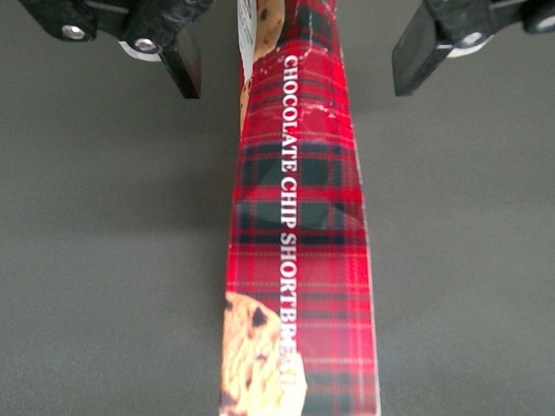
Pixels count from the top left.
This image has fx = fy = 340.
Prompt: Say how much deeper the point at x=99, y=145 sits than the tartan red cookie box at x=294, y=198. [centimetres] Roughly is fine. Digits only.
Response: 9

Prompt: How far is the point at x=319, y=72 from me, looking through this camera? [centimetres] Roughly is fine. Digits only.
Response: 10

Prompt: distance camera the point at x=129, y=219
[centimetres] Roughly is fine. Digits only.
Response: 16

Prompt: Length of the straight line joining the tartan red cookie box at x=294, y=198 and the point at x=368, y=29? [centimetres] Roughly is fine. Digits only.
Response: 15

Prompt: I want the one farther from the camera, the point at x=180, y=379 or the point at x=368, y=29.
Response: point at x=368, y=29

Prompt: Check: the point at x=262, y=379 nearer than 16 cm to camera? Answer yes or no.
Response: yes

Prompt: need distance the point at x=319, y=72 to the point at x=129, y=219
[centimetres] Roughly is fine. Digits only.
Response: 12

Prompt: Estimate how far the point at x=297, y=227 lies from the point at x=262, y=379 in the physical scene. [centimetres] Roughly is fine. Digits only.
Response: 3

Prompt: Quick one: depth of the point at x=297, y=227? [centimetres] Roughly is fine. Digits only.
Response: 8

